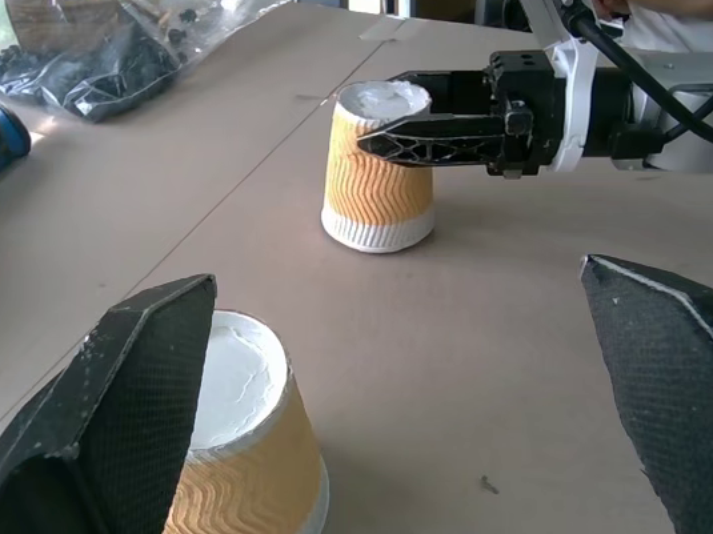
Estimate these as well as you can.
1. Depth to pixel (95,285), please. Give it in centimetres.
29.7 centimetres
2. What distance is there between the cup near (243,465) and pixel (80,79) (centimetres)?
41.3 centimetres
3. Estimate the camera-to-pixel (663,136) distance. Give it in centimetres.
24.9 centimetres
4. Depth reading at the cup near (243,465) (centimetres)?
14.8 centimetres
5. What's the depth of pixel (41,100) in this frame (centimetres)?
45.0 centimetres
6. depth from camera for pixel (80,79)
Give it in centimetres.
43.7 centimetres
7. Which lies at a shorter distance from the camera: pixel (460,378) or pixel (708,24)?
pixel (460,378)
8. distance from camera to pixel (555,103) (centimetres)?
24.8 centimetres
